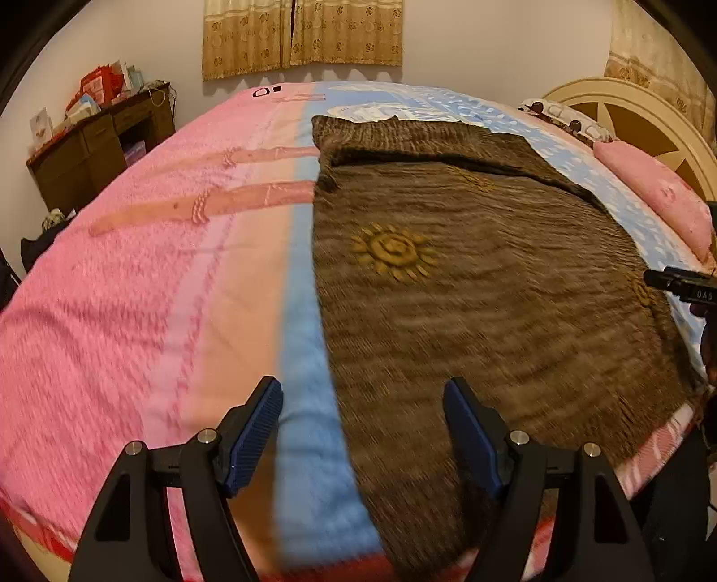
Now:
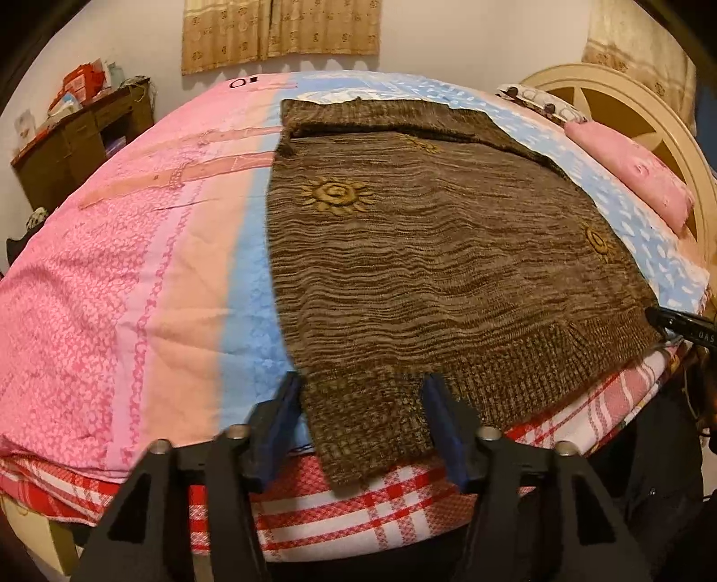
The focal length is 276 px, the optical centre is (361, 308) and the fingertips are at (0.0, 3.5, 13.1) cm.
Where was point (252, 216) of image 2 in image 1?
[297, 274]
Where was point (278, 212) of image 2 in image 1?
[330, 274]
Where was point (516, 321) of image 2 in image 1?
[581, 409]
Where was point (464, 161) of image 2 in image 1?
[517, 202]
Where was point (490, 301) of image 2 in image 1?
[559, 388]
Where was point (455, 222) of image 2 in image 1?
[524, 292]
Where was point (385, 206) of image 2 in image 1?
[450, 268]
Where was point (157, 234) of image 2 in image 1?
[181, 289]
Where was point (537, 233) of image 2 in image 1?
[593, 292]
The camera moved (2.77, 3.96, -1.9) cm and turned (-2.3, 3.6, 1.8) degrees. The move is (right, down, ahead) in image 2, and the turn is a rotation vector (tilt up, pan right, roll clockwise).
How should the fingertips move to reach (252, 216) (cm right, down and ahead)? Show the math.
Same point in image 1: (297, 274)
Lens distortion: too large to triangulate
Depth ≈ 17.4 cm
Right of the camera ≈ -7.6 cm
Down from the camera ≈ -6.4 cm
Offset = (right, down, depth) - fingertips = (-7.6, -6.4, 17.4) - (0.0, 3.5, 13.1) = (-7.6, -9.9, 4.3) cm
Between the fingers? no
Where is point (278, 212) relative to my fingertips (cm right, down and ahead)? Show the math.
Same point in image 1: (330, 274)
Lens distortion: too large to triangulate
Depth ≈ 17.4 cm
Right of the camera ≈ -5.6 cm
Down from the camera ≈ -6.5 cm
Offset = (right, down, depth) - fingertips = (-5.6, -6.5, 17.4) - (0.0, 3.5, 13.1) = (-5.6, -10.0, 4.3) cm
Between the fingers? no
